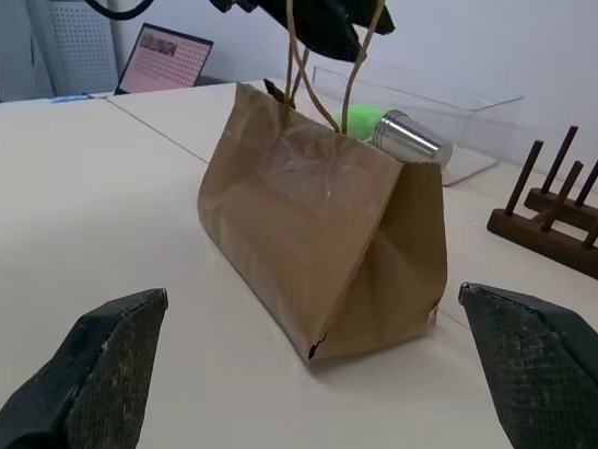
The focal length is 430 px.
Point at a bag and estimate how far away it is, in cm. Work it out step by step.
Location: (330, 226)
Edges: (283, 329), (362, 142)
Size in pixels = √((362 − 283)² + (329 − 142)²) = 203 px
Actual size ≈ 12.4 cm
Depth = focal length × actual size ÷ size in pixels = 430 × 12.4 ÷ 203 = 26.3 cm
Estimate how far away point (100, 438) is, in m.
0.067
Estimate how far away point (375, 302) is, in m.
0.259
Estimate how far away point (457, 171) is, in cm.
58.1
